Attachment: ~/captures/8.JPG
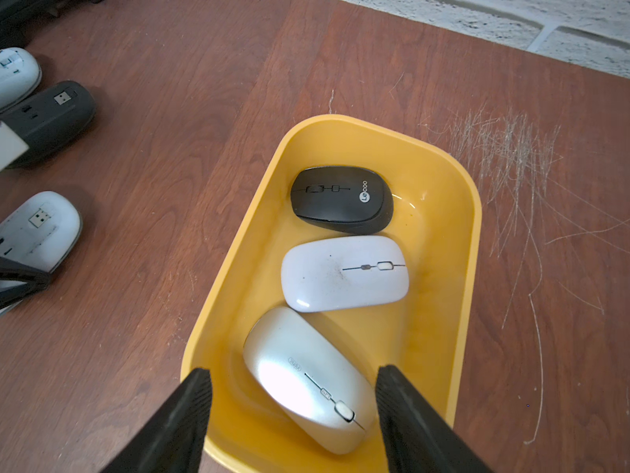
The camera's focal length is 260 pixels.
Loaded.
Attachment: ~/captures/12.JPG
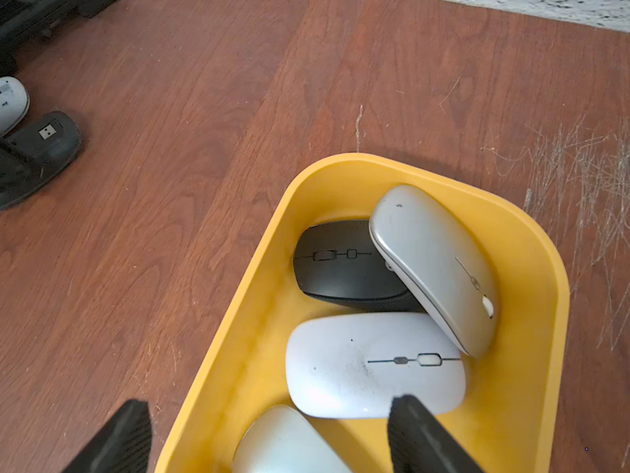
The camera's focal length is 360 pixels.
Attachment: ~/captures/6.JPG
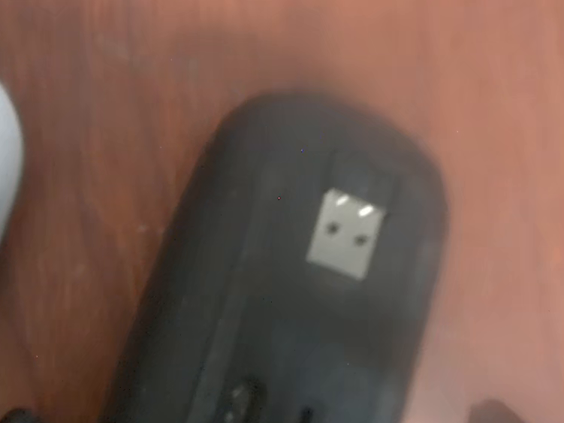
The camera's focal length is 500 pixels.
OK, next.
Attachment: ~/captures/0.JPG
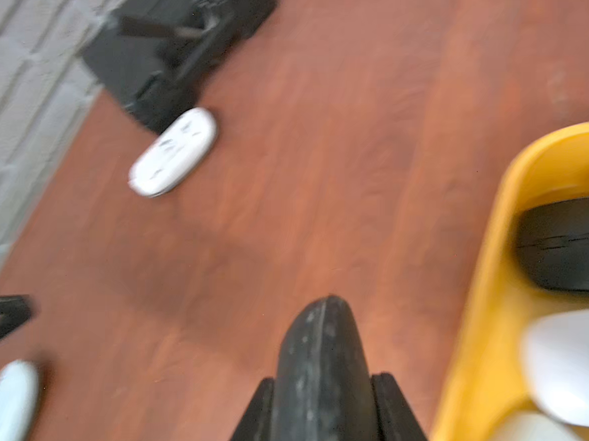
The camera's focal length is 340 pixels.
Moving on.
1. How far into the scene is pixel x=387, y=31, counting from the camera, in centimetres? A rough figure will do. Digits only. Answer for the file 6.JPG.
12
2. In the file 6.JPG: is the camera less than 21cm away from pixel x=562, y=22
Yes
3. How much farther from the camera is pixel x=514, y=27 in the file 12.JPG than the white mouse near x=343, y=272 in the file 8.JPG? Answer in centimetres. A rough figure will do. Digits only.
16
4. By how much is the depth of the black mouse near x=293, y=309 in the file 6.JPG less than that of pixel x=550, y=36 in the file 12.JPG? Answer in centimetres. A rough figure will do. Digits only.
29
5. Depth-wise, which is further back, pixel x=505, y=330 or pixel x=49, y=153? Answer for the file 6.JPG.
pixel x=505, y=330
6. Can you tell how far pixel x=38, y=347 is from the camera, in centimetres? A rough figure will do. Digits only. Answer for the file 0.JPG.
42
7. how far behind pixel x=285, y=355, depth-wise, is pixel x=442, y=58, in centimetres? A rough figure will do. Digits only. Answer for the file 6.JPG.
4
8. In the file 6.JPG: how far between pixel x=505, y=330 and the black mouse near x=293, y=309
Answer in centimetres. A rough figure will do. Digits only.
7
